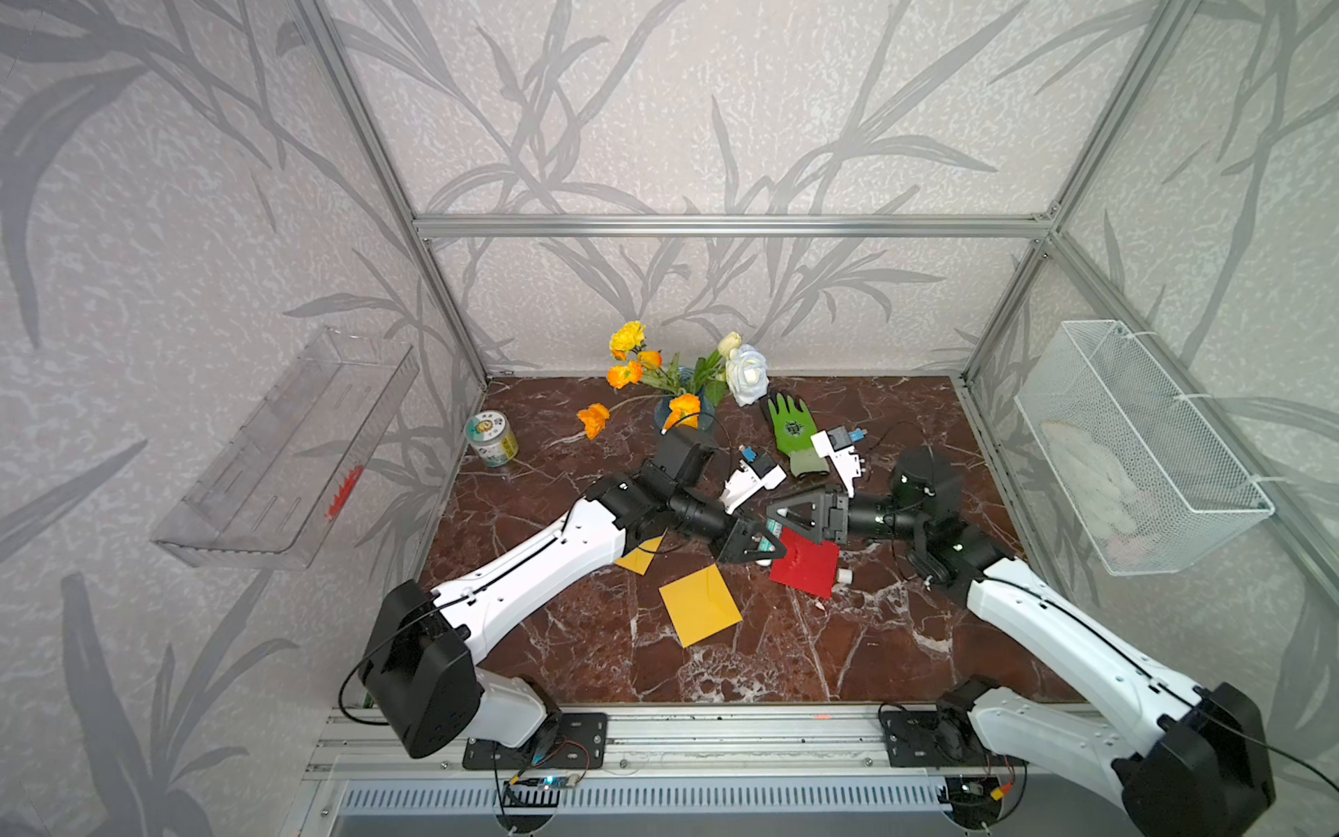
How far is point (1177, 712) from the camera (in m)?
0.410
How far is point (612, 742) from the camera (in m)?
0.763
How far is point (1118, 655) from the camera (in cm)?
45.1
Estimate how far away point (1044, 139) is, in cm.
86.8
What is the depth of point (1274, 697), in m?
0.616
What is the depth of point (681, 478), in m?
0.614
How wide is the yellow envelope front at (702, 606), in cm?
11.2
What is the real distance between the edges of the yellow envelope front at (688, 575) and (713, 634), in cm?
10.7
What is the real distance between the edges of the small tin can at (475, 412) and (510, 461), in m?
0.119
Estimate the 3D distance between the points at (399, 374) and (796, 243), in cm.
73.8
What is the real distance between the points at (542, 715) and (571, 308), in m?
0.791
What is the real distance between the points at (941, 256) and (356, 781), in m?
1.321
